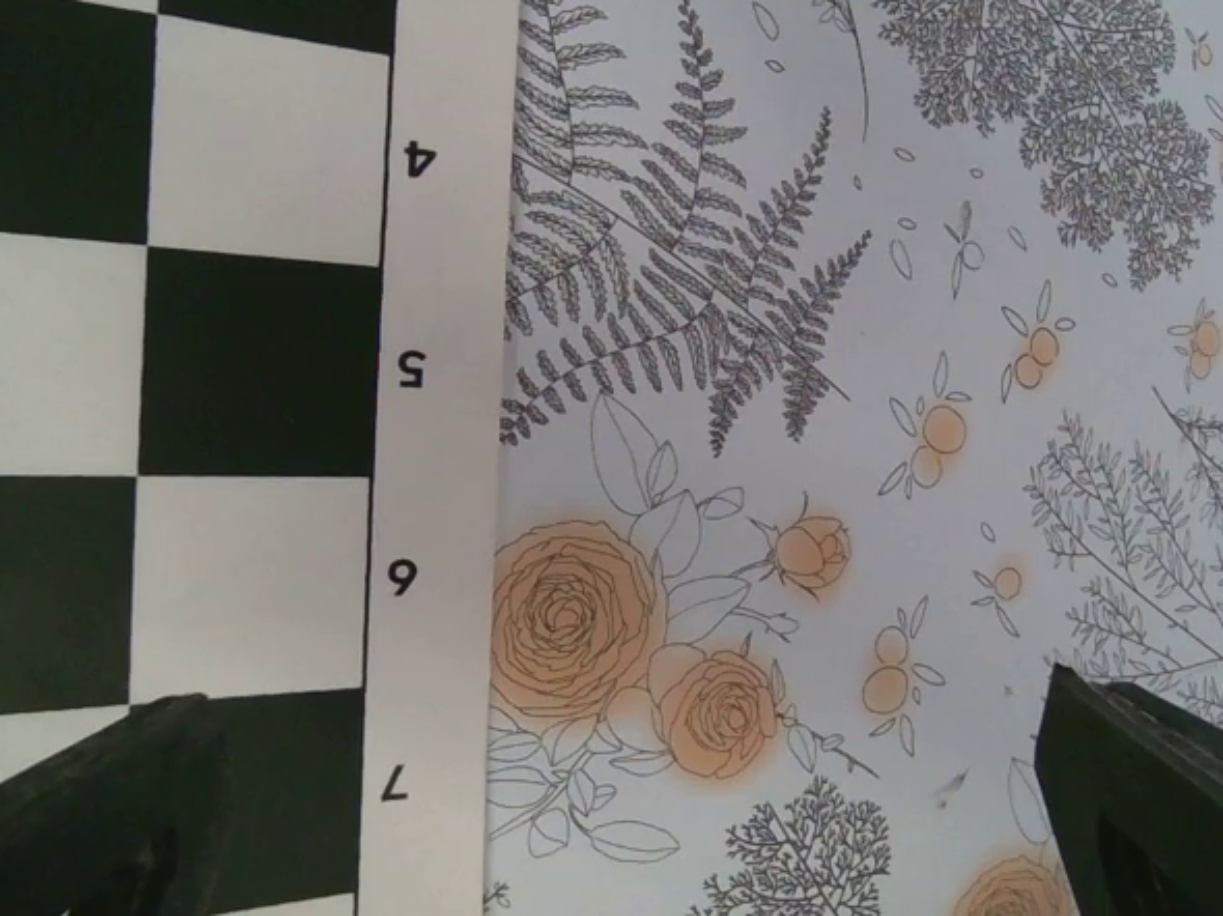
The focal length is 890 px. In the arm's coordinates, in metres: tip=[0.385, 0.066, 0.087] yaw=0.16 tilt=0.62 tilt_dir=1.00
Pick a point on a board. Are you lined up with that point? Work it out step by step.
Board: pixel (133, 137)
Spot straight below the gripper: (479, 614)
Gap right in the picture ≈ -0.056 m
Gap up in the picture ≈ 0.080 m
Picture right, in the arm's axes = (cos(yaw), sin(yaw)) = (cos(0.16), sin(0.16)) = (0.987, 0.159)
Picture up, in the arm's axes = (-sin(yaw), cos(yaw)) = (-0.159, 0.987)
Move = gap right × picture right + gap up × picture up = -0.056 × (0.987, 0.159) + 0.080 × (-0.159, 0.987) = (-0.068, 0.070) m
New position = tip + move = (0.385, 0.066) + (-0.068, 0.070) = (0.317, 0.136) m
Distance to move = √((-0.068)² + 0.070²) = 0.098 m
Lined up (within 0.02 m)? 0.098 ≥ 0.02, so no
